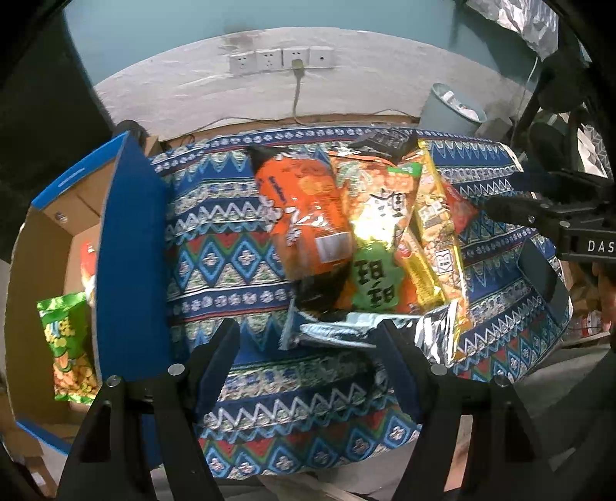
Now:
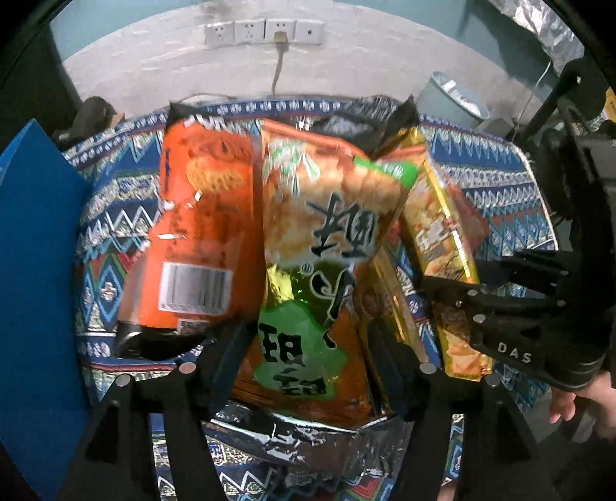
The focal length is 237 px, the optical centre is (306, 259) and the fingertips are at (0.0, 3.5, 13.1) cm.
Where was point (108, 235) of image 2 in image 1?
[206, 222]
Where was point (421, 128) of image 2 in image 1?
[421, 142]
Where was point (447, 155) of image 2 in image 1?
[443, 159]
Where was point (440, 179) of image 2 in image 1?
[438, 176]
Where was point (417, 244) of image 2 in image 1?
[419, 216]
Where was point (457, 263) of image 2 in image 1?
[449, 228]
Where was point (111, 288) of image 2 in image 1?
[213, 257]
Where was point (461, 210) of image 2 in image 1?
[451, 197]
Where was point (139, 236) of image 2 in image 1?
[232, 222]
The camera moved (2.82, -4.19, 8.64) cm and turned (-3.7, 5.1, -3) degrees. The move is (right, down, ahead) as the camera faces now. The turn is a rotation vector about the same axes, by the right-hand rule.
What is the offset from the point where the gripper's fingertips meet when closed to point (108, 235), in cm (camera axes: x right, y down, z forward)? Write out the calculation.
Same point in image 1: (206, 222)
Lens distortion: too large to triangulate
Estimated depth: about 13.5 cm
Right of the camera: about -15.4 cm
Down from the camera: about -1.9 cm
From the fingertips = (right, down, depth) - fingertips = (-15.4, -1.9, 13.5) - (0.0, 3.5, 13.1) = (-15.4, -5.4, 0.4) cm
Is that point where the fingertips would close? no
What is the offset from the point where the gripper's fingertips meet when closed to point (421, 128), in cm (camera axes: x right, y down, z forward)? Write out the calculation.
Same point in image 1: (421, 142)
Lens distortion: too large to triangulate
Estimated depth: about 22.3 cm
Right of the camera: about 13.5 cm
Down from the camera: about -15.4 cm
From the fingertips = (right, down, depth) - fingertips = (13.5, -15.4, 22.3) - (0.0, 3.5, 13.1) = (13.5, -18.9, 9.2) cm
Is that point where the fingertips would close? no
